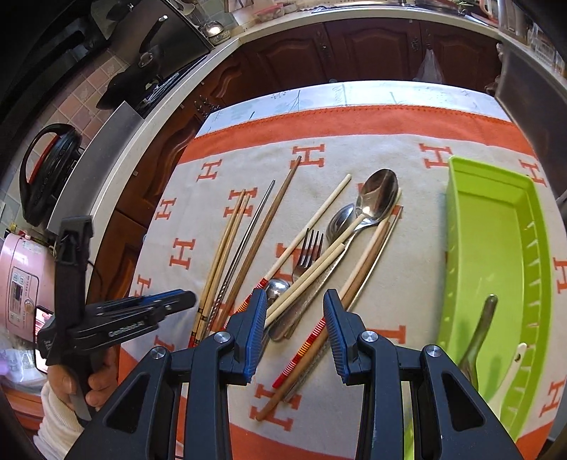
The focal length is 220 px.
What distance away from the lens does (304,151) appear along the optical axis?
0.279m

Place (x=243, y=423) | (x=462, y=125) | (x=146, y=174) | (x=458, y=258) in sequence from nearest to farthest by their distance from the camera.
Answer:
(x=458, y=258) → (x=243, y=423) → (x=462, y=125) → (x=146, y=174)

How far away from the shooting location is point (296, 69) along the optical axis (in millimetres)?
710

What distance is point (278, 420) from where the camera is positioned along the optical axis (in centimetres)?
16.1

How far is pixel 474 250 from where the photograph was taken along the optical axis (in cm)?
16.1

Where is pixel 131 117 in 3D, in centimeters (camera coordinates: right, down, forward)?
(-40.2, -31.2, 36.0)

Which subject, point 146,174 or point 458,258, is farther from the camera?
point 146,174

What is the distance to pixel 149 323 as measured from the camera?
5.36 inches

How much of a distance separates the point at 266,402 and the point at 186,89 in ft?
2.300

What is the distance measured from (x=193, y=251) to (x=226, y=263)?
6.5cm

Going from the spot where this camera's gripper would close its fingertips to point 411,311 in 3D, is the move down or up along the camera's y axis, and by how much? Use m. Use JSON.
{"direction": "down", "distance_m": 0.025}

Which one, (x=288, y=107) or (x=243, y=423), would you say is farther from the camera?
(x=288, y=107)

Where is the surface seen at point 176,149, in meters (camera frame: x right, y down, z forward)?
(-0.314, -0.253, 0.486)

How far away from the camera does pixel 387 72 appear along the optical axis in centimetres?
62.3

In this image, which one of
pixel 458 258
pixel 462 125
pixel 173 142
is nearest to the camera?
pixel 458 258

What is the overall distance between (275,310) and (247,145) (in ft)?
0.874

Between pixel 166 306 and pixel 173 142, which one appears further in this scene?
pixel 173 142

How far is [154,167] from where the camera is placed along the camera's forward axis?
0.429 metres

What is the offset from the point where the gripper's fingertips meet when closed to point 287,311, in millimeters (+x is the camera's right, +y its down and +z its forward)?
(-7, 29, 71)

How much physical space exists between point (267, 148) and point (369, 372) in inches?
12.43

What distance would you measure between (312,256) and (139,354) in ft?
1.007

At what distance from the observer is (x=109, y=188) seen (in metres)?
0.311

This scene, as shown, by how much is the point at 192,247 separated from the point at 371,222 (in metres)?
0.231

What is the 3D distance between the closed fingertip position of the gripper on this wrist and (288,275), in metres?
0.091

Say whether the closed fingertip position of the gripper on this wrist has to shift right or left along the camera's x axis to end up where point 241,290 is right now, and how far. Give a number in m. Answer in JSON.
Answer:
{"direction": "left", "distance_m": 0.057}

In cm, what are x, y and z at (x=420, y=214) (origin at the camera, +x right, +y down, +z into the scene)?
(13.1, -3.0, 19.6)

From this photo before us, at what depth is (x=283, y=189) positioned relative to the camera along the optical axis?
0.860ft
